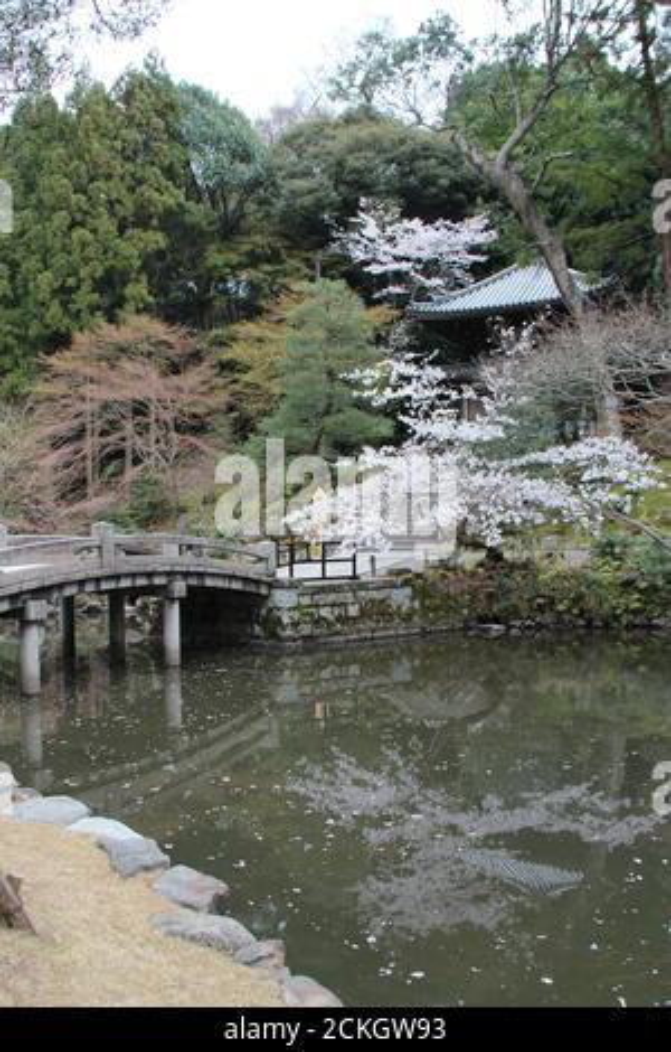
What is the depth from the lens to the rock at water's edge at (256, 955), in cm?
585.5
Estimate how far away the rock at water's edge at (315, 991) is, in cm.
548.8
